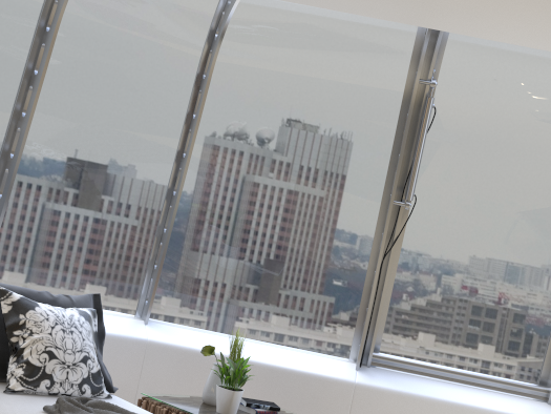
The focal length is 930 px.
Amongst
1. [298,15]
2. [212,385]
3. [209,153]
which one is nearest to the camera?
[212,385]

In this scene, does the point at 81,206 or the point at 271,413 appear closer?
the point at 271,413

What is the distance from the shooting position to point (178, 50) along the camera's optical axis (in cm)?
676

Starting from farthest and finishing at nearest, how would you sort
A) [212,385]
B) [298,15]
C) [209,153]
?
1. [209,153]
2. [298,15]
3. [212,385]

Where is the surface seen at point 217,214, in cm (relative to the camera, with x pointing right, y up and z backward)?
(-44, -6, -709)

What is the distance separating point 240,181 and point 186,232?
0.59 m

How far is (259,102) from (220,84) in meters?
0.31

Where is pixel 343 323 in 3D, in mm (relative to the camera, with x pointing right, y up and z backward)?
(526, -894, -7140)

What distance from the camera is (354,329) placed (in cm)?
714

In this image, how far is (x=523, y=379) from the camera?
7.05 meters

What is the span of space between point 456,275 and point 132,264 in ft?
8.07

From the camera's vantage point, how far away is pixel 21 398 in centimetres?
461

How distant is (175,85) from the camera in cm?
684

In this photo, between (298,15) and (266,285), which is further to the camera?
(266,285)

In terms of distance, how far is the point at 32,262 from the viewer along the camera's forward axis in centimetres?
685

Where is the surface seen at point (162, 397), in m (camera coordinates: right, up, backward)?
(-0.69, -1.15, -5.65)

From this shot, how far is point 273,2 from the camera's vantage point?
6.50 m

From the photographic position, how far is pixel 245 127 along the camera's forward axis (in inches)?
273

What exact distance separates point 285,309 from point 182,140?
151cm

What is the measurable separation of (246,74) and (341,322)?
2.01 meters

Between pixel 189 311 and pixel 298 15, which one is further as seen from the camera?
pixel 189 311

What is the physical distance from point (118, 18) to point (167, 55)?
1.46 ft

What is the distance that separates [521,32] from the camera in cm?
521
